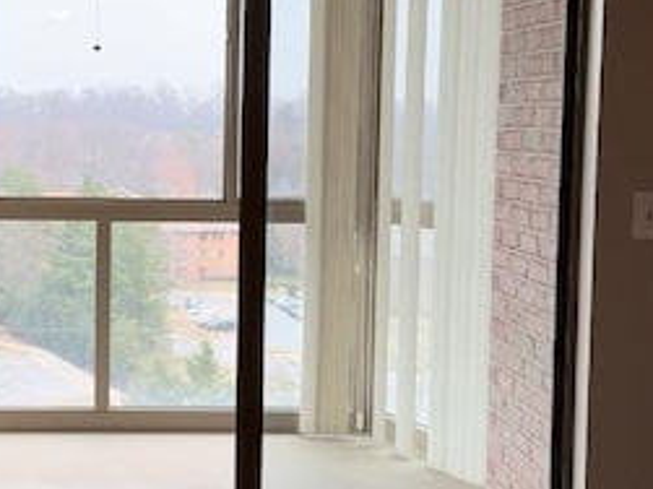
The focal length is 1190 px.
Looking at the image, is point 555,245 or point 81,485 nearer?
point 555,245

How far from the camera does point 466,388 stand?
366 cm

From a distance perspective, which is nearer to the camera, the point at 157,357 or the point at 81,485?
the point at 81,485

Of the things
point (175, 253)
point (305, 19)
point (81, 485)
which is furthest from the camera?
point (175, 253)

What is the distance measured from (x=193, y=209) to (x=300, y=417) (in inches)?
89.2

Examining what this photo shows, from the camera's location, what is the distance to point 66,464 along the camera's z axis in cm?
489

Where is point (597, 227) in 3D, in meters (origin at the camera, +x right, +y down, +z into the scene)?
(0.67, -0.04, 3.13)

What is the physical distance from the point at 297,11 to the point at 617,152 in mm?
881

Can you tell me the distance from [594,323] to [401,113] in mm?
864

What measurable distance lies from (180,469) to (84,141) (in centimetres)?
159

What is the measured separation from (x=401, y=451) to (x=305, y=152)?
932mm

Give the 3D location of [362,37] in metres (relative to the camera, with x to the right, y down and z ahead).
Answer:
(0.10, -0.59, 3.43)

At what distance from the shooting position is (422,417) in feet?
11.8

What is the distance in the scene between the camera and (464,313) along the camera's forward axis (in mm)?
3671

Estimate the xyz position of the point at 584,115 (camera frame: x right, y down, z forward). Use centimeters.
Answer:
(65, -33, 318)

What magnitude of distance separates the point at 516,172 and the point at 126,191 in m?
2.46

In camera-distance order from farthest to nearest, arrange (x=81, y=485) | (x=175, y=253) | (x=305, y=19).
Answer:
1. (x=175, y=253)
2. (x=81, y=485)
3. (x=305, y=19)

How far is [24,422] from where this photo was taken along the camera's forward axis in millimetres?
5433

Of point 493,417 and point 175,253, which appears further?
point 175,253

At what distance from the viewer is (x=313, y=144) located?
3.47 m

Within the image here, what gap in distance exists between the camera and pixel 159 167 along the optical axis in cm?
548

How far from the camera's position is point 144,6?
5.35m

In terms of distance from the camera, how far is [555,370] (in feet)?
10.8
